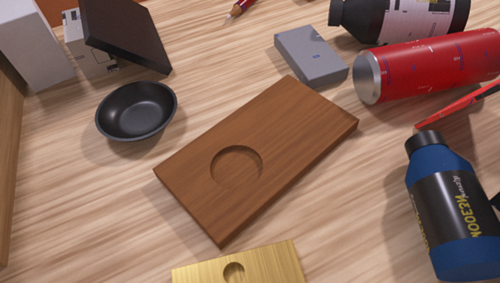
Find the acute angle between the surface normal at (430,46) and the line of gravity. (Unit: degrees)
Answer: 5 deg.
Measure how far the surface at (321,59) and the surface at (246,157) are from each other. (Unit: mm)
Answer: 145 millimeters.
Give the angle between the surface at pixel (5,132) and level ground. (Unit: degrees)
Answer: 90 deg.
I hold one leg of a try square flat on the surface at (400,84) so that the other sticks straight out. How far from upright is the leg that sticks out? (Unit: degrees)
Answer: 71 deg.
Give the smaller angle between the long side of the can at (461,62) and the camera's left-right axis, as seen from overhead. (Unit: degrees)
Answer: 12 deg.
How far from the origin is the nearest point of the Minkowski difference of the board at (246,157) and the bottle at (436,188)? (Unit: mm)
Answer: 45 millimeters.
